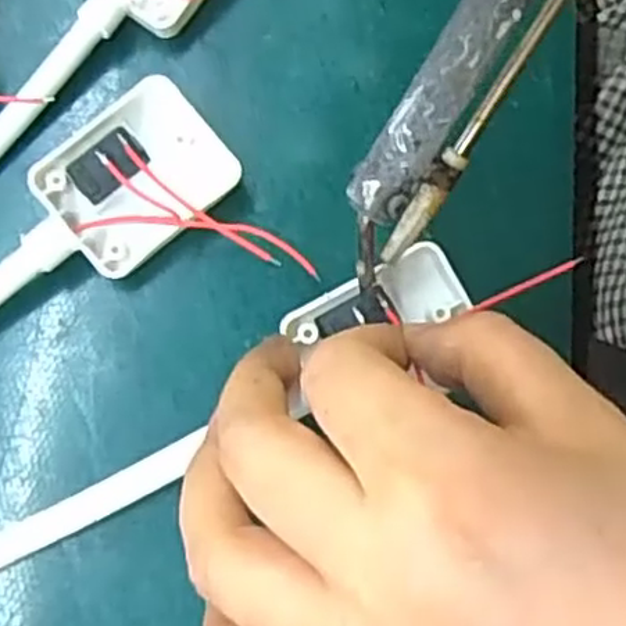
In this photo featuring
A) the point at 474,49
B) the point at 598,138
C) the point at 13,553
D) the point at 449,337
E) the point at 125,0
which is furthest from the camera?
the point at 598,138

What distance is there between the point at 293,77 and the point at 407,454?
0.14 m

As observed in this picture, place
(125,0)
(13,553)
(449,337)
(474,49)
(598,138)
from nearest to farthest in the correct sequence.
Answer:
(474,49) < (449,337) < (13,553) < (125,0) < (598,138)

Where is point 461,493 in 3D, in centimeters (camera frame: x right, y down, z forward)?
(2.5, 2.9, 15.0)

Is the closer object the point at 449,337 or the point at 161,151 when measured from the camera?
the point at 449,337

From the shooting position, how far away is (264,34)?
0.863ft

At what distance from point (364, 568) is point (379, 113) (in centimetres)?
14.2

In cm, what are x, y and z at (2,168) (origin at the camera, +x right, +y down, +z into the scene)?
(-8.9, -4.2, 25.0)

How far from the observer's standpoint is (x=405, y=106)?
0.19 meters

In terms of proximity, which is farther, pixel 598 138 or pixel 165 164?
pixel 598 138

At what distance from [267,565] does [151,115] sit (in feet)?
0.41

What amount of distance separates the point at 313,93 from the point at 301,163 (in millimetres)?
22

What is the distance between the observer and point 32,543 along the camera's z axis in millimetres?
225

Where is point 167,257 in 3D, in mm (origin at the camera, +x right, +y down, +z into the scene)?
(-41, -16, 246)

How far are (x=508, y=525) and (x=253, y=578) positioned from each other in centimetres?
5.5

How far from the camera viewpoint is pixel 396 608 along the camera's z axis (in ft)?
0.52

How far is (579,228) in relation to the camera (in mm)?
371

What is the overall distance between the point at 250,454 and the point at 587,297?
20.8cm

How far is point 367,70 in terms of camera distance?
260mm

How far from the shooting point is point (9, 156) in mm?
250

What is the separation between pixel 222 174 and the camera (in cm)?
23.8

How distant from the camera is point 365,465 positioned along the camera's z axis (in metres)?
0.16

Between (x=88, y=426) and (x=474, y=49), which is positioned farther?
(x=88, y=426)
